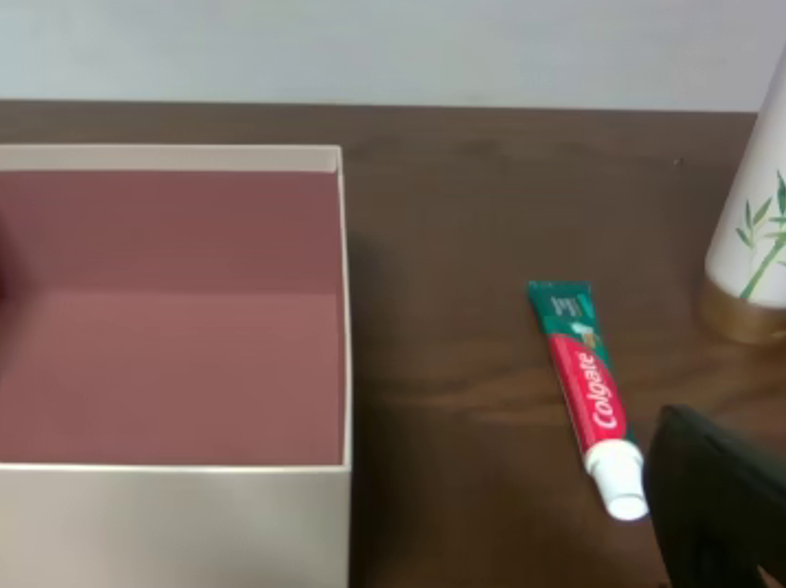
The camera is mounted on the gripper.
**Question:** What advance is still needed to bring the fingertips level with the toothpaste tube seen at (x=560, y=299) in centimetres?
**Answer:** 24.5

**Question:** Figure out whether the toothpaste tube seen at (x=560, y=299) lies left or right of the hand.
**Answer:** right

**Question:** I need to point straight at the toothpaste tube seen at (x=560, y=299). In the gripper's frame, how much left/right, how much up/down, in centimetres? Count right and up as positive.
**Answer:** (13.7, -13.0)

